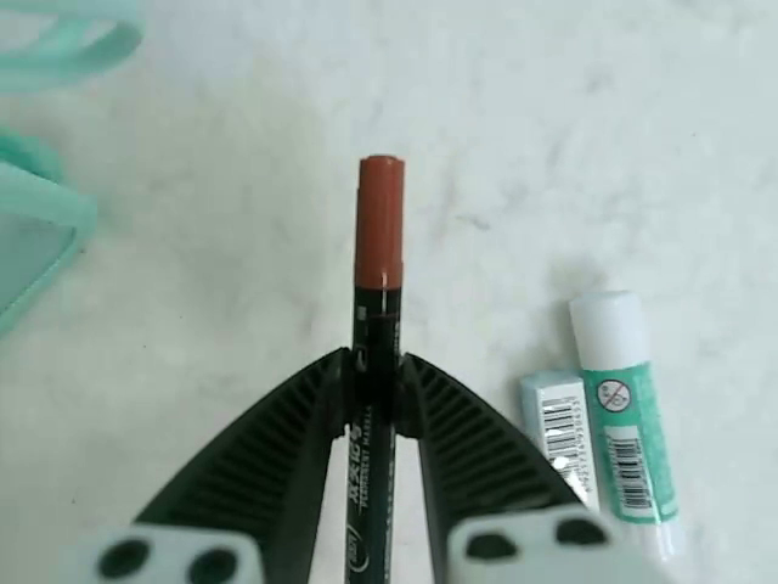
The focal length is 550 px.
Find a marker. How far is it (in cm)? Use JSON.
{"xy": [378, 231], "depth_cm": 12.2}
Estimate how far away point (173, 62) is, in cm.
17.2
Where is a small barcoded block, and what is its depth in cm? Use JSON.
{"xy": [562, 420], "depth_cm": 17.9}
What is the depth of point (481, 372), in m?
0.182
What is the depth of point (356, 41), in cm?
17.5
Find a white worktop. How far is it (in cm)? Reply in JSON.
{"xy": [219, 183], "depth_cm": 17.6}
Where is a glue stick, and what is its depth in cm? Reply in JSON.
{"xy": [618, 402], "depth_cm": 17.9}
